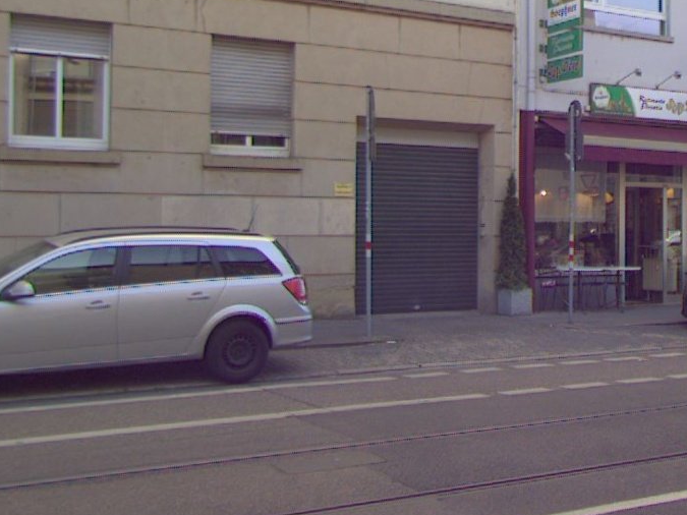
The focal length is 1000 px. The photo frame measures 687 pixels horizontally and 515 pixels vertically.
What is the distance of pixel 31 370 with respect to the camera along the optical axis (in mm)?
11009

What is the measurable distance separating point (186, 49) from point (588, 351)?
683 cm

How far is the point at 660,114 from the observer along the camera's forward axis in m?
17.5

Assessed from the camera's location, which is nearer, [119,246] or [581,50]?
[119,246]

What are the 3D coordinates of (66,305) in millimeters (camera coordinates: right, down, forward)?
(-2512, 421, 10185)

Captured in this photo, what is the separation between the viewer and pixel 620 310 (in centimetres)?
1546

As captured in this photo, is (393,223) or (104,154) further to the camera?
(393,223)

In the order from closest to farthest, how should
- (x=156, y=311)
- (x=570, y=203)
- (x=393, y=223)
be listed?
(x=156, y=311), (x=393, y=223), (x=570, y=203)

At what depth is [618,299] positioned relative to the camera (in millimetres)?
17118

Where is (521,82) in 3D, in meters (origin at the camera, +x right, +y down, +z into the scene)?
(2.95, -2.80, 16.38)

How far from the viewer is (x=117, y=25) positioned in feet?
46.2

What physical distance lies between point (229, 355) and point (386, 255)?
18.2 ft

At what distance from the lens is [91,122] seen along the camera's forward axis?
14570 mm

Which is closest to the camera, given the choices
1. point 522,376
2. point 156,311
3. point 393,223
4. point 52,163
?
point 522,376

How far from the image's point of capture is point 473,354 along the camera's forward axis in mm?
11873

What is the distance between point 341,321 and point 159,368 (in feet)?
11.8

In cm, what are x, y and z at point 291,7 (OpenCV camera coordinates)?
(-72, -349, 1490)

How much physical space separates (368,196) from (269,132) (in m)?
3.07

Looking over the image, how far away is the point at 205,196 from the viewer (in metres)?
14.6

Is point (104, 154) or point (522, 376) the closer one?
point (522, 376)

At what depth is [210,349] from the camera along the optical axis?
10747 mm

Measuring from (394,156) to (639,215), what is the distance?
8667 mm

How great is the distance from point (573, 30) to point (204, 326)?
7.94 m
